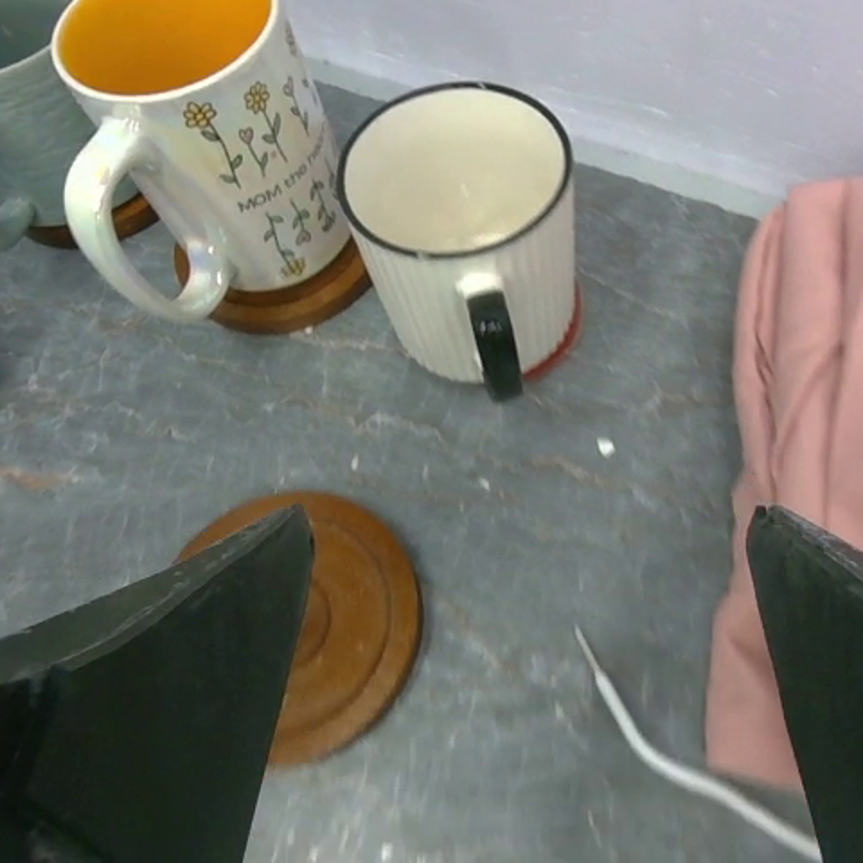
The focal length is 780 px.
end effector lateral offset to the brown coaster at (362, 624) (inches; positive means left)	2.6
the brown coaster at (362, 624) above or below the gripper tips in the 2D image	below
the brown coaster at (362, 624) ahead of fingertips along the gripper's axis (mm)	52
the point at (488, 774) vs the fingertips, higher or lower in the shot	lower
